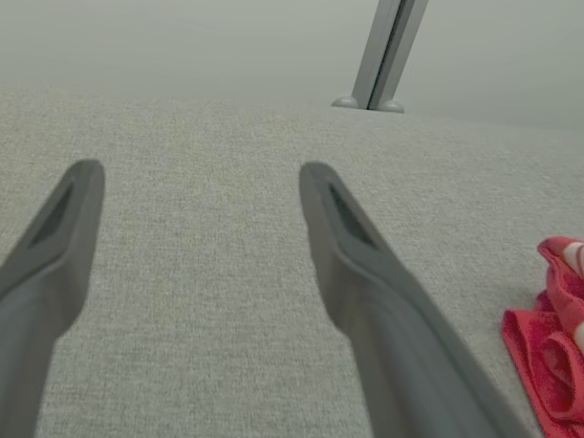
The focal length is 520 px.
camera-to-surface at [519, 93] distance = 80 cm
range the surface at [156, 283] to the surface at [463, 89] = 66 cm
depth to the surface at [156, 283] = 25 cm
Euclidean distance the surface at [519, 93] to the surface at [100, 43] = 62 cm
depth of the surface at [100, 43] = 65 cm
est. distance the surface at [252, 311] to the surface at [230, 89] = 54 cm
